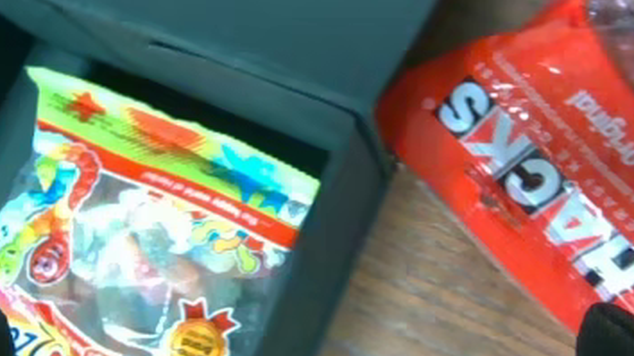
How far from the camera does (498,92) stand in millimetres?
205

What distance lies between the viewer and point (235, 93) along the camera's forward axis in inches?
8.15

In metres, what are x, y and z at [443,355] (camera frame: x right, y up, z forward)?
(0.046, -0.065, 0.223)

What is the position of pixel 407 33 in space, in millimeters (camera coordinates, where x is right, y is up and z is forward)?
(27, 44, 176)

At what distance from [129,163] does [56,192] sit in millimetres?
34

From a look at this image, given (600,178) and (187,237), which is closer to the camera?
(600,178)

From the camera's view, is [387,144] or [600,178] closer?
[600,178]

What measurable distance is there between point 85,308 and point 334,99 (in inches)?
5.47

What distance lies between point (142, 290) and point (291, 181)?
72mm

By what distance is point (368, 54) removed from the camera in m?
0.17

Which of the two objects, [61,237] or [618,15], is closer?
[618,15]

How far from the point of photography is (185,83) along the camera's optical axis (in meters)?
0.23

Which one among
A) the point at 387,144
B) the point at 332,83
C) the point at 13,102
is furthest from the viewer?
the point at 13,102

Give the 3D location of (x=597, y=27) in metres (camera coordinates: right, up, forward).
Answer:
(0.093, 0.050, 0.195)

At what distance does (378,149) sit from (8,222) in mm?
164

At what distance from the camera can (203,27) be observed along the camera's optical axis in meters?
0.18

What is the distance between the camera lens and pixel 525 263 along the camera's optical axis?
0.658 feet

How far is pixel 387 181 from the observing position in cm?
23.2

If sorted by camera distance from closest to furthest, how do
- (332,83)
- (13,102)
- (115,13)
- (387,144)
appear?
(332,83) < (115,13) < (387,144) < (13,102)

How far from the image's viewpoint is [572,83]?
0.20m

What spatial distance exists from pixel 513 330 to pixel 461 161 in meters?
0.06

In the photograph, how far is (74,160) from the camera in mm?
240

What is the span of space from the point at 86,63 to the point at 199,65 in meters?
0.12
